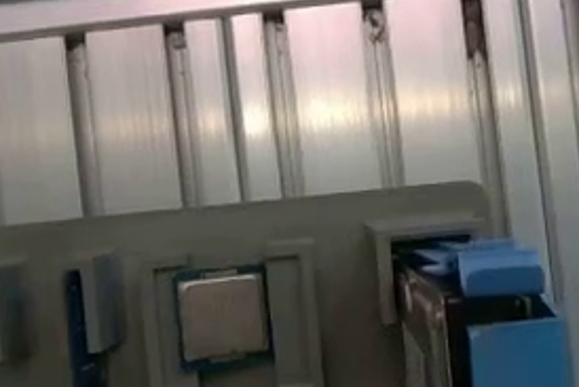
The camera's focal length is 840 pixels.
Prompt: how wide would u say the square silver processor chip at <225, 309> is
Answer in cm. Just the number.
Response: 3.1

